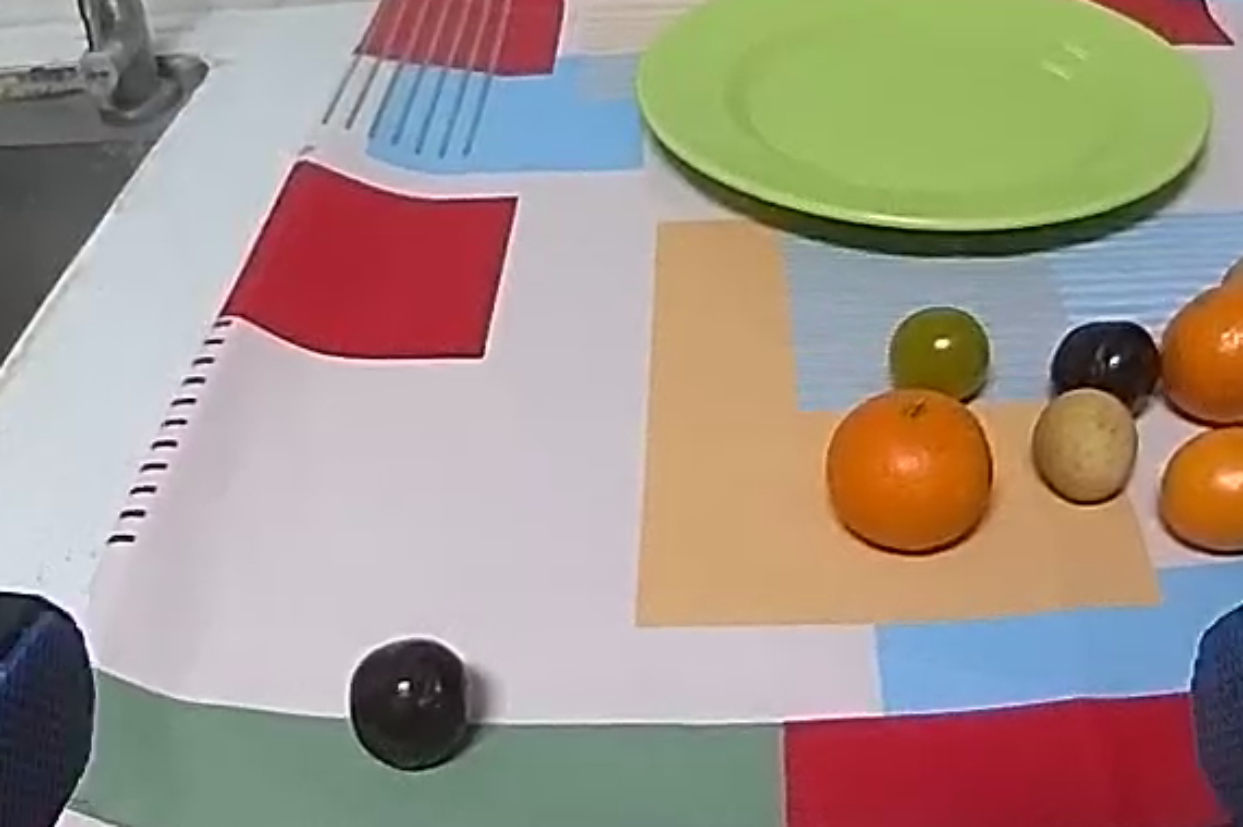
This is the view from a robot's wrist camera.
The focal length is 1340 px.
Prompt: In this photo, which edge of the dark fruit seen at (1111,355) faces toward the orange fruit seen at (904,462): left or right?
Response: left

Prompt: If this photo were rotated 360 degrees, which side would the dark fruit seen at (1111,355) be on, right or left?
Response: right

